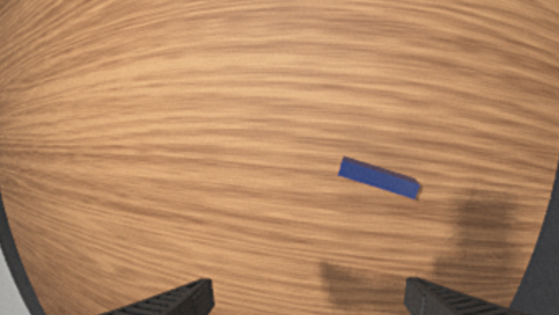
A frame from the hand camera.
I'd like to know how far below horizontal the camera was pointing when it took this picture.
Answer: ~71 deg.
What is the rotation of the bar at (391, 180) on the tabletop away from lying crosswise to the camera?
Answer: ~13 deg.
